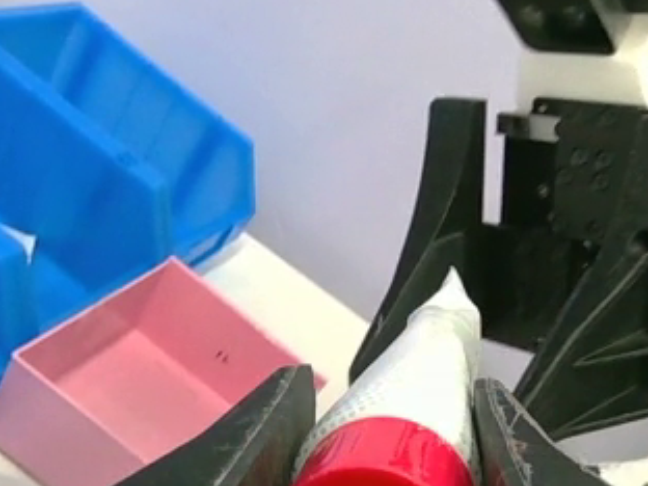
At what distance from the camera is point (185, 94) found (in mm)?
749

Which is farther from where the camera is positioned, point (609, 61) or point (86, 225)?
point (86, 225)

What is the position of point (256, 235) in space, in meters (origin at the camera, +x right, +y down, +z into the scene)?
(-0.070, -0.007, 0.891)

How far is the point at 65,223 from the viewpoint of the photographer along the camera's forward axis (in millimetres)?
647

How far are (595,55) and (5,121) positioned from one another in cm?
48.2

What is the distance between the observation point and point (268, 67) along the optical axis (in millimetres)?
820

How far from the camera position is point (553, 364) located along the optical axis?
241 millimetres

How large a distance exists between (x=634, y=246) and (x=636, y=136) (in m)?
0.039

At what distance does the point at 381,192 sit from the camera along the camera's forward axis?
32.61 inches

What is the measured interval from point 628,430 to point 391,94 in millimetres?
430

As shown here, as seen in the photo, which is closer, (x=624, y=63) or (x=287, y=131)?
(x=624, y=63)

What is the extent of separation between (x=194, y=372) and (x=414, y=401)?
1.754 ft

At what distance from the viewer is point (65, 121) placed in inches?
24.30

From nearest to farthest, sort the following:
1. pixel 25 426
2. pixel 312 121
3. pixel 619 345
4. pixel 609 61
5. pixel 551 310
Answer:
pixel 619 345 < pixel 609 61 < pixel 551 310 < pixel 25 426 < pixel 312 121

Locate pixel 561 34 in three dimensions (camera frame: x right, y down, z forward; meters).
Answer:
(0.085, -0.074, 0.288)

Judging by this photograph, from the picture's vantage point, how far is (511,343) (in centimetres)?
32.3

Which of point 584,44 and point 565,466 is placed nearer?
point 565,466

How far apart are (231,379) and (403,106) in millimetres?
319

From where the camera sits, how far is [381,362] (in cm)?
14.9

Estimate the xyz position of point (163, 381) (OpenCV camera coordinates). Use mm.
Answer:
(-119, 104, 623)

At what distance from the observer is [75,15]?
761 millimetres

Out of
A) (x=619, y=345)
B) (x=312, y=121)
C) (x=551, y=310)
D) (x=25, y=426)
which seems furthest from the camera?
(x=312, y=121)

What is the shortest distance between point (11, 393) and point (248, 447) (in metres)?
0.424
